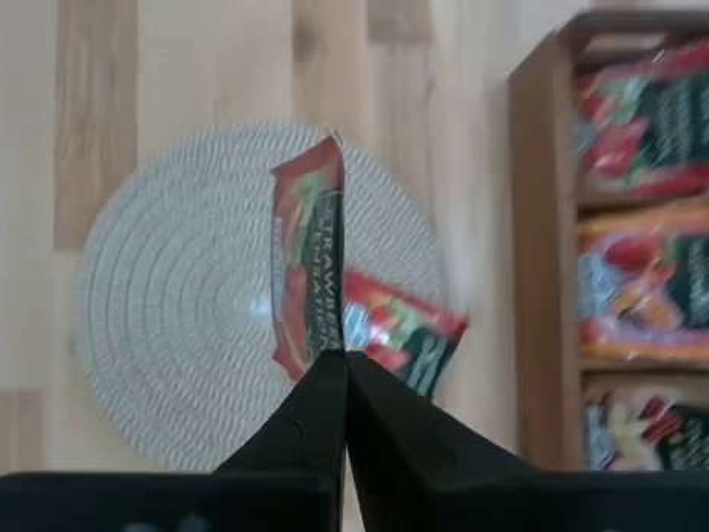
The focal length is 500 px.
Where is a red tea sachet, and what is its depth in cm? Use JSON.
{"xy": [672, 109], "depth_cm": 23.1}
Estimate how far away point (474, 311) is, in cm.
27.6
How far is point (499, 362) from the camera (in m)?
0.27
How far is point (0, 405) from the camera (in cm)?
26.7
